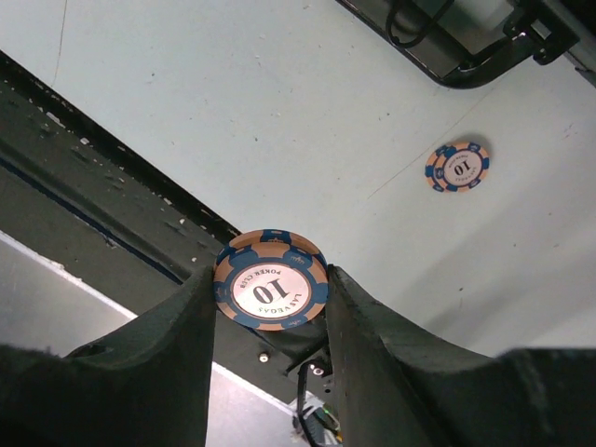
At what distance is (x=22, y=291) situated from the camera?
355 mm

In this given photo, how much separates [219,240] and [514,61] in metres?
0.247

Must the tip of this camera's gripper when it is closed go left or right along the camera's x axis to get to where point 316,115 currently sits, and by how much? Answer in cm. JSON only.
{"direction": "right", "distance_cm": 2.3}

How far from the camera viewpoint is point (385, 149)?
31.1 centimetres

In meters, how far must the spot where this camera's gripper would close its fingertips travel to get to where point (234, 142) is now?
0.177

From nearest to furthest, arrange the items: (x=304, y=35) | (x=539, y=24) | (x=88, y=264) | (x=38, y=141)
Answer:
(x=539, y=24) → (x=304, y=35) → (x=38, y=141) → (x=88, y=264)

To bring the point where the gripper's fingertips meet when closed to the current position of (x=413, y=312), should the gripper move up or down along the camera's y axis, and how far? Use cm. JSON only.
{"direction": "down", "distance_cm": 6.8}

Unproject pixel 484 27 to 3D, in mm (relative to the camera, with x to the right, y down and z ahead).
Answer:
(123, -130, 272)

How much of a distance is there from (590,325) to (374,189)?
27.0 centimetres

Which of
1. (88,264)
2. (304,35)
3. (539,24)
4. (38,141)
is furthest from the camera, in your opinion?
(88,264)

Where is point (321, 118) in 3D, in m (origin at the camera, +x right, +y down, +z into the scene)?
(0.017, -0.077, 0.297)

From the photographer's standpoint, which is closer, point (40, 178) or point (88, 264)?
point (40, 178)

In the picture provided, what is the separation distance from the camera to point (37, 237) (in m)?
0.329

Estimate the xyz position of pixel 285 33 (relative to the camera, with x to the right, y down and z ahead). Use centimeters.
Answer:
(-0.9, -12.8, 26.8)

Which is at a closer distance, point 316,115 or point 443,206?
point 316,115

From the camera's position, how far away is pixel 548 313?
1.303ft

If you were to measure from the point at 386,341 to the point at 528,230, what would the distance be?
326 mm

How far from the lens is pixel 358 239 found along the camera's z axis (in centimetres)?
34.9

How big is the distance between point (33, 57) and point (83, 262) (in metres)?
0.169

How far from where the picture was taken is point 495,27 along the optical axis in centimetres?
27.2

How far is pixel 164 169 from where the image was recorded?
0.310 meters

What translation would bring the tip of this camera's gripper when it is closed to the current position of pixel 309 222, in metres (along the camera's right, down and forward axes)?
(0.019, -0.019, 0.190)

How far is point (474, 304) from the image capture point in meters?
0.389

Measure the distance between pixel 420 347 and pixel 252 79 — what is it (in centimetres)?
24.7

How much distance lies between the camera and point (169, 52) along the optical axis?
27.0 cm

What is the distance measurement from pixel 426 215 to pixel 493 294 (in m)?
0.114

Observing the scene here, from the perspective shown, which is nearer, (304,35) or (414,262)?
(304,35)
